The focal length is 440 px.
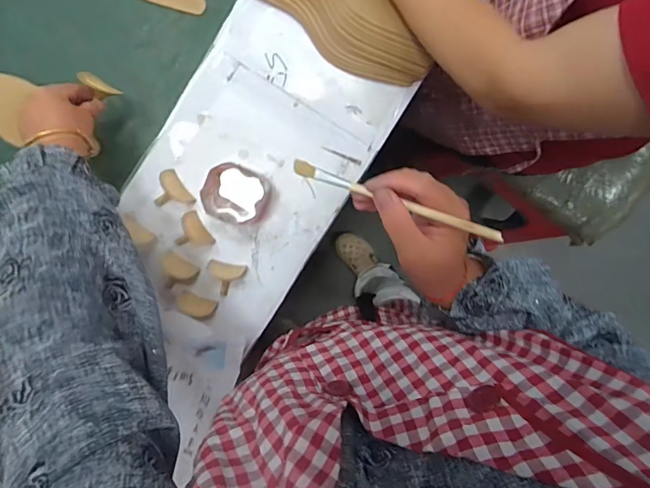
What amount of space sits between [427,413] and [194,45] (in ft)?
1.796

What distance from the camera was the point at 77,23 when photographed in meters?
0.597

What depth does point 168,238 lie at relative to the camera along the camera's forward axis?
586 mm

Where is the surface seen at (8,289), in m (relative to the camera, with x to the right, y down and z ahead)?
(-0.241, 0.034, 0.346)

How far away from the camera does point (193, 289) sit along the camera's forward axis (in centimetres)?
58.4

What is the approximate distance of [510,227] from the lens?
1.301 metres

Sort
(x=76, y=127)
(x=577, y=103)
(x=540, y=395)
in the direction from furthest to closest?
(x=76, y=127)
(x=577, y=103)
(x=540, y=395)

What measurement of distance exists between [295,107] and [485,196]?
36.45 inches

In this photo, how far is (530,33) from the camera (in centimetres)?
47.7

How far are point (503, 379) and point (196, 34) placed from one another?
56.4 centimetres

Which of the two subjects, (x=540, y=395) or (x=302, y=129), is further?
(x=302, y=129)

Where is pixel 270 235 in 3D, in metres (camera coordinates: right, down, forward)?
(-0.072, -0.011, 0.589)

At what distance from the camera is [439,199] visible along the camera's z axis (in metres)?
0.322

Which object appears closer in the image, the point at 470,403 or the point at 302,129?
the point at 470,403

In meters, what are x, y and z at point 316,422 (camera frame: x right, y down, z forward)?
(-0.005, 0.119, 0.295)

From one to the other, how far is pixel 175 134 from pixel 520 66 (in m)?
0.405

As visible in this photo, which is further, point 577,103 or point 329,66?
point 329,66

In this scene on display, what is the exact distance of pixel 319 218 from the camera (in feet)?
1.920

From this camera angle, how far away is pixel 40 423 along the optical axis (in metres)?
0.287

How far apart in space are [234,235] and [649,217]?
1.376 meters

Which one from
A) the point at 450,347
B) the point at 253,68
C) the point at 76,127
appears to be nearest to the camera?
the point at 450,347

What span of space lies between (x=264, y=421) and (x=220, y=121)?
390 mm

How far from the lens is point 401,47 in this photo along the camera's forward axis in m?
0.521
